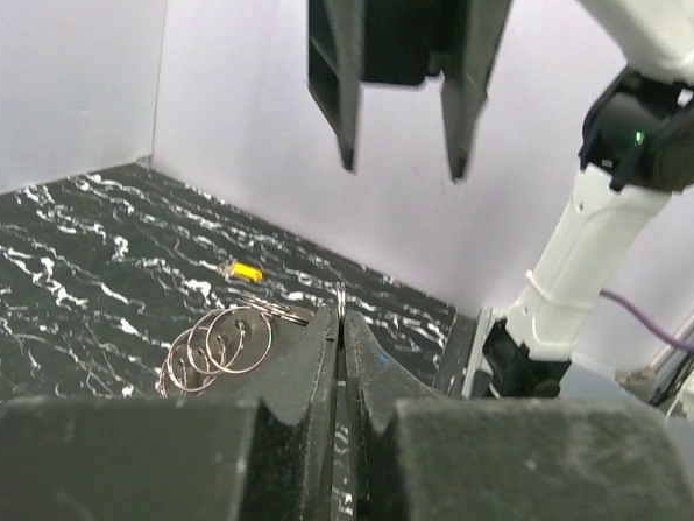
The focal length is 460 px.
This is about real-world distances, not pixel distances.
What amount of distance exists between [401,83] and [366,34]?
0.030 metres

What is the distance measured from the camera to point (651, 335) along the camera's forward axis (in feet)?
2.426

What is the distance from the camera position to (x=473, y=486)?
32 millimetres

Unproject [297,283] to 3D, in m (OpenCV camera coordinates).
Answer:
(-0.078, 0.037, 0.721)

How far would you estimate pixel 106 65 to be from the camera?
0.776 metres

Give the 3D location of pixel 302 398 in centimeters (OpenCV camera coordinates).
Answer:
(-0.8, 2.3, 7.8)

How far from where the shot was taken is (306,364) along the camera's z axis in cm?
9.7

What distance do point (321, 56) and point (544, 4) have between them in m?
0.558

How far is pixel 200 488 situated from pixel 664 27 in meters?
0.399

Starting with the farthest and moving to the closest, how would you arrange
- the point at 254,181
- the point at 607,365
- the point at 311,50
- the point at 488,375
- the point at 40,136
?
the point at 254,181 > the point at 607,365 > the point at 40,136 > the point at 488,375 > the point at 311,50

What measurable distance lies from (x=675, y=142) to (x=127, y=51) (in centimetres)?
83.6

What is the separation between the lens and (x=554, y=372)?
479 millimetres

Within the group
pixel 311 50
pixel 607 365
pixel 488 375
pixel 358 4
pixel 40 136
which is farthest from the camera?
pixel 607 365

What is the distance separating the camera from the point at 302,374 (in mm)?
90

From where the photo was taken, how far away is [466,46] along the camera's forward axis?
17.8cm

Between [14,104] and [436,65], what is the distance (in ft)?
2.306

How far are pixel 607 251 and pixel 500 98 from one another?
36.6 centimetres

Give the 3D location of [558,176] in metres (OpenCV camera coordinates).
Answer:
(0.324, -0.128, 0.697)

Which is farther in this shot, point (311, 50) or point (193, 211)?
point (193, 211)

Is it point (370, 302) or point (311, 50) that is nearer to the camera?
point (311, 50)

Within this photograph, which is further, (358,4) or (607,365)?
(607,365)

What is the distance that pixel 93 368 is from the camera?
472 millimetres

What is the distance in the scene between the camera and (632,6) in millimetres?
300
